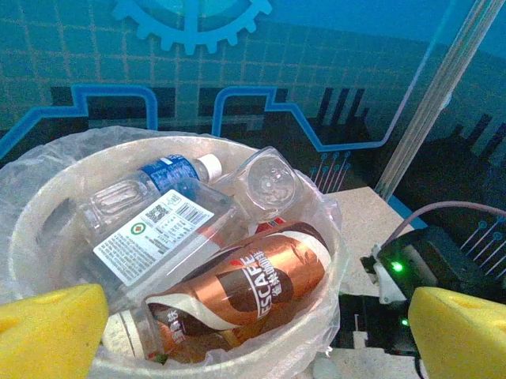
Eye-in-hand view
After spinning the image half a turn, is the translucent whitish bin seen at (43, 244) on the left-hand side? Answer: No.
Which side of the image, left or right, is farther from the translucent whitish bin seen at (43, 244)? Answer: Right.
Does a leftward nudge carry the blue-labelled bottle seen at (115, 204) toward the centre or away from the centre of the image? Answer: Away from the centre.
